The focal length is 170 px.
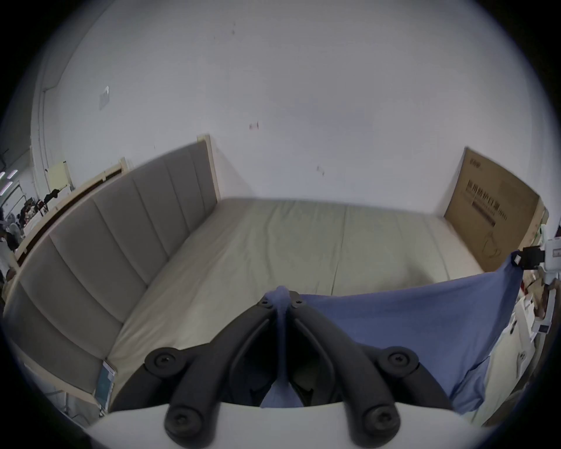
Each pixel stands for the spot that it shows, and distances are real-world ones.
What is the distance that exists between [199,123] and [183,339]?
37.66 inches

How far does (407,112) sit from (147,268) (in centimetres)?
127.4

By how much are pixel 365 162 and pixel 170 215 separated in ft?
2.98

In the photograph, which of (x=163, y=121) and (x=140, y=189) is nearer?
(x=140, y=189)

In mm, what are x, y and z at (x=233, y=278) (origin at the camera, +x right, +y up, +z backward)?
(-147, -164, -482)

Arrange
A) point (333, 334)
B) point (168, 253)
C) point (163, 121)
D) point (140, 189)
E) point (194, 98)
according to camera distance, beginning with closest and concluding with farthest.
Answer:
point (333, 334) < point (140, 189) < point (168, 253) < point (194, 98) < point (163, 121)

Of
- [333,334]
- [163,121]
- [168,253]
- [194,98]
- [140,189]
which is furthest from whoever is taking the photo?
[163,121]

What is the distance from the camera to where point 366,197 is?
826mm

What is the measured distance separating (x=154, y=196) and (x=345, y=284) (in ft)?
2.25

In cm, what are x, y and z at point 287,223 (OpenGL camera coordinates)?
(2.7, 0.8, -71.2)

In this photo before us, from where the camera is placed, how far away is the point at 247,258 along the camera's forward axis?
552 mm

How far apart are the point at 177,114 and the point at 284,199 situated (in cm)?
81.1

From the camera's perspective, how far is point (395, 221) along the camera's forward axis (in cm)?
71.0

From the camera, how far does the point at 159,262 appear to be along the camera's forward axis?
496 mm

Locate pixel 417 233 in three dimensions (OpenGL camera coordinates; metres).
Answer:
(0.659, -0.038, -0.628)

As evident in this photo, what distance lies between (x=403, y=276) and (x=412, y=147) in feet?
2.13

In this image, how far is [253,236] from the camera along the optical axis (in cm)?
64.4

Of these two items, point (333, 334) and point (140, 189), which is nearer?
point (333, 334)

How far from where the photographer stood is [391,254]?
21.10 inches

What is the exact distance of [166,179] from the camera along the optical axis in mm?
513

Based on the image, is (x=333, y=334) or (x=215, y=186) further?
(x=215, y=186)

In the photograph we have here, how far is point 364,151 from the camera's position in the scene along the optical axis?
2.278 ft

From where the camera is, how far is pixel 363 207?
2.685 ft
